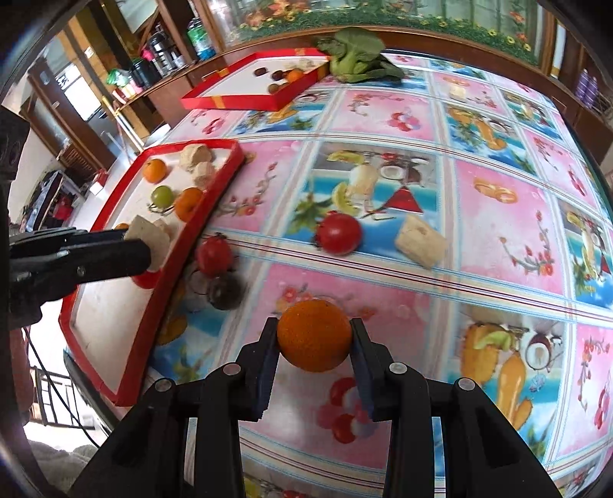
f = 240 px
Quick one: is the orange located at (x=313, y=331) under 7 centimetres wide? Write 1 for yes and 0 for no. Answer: 1
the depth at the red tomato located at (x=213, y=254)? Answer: 17.0 centimetres
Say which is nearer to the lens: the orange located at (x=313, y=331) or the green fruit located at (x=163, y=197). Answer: the orange
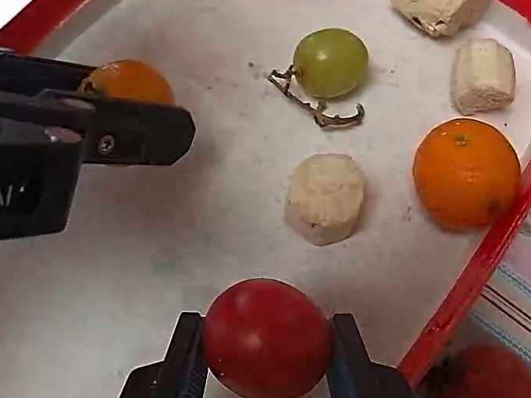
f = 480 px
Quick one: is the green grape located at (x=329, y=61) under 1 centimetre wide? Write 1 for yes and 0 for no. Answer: 0
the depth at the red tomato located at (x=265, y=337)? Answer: 10.0 centimetres
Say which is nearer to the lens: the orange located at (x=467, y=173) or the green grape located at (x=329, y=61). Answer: the orange
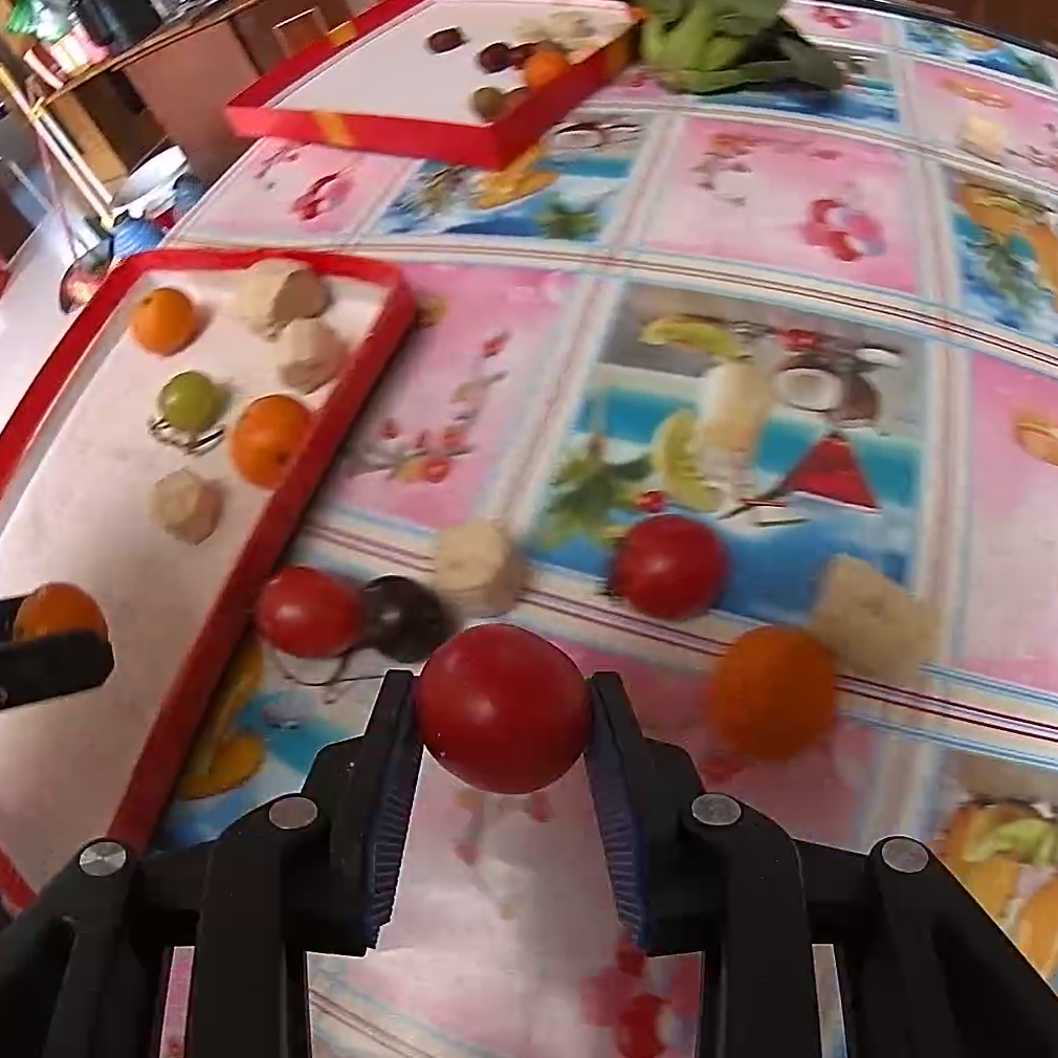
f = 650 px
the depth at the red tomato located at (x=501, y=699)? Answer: 9.9 centimetres
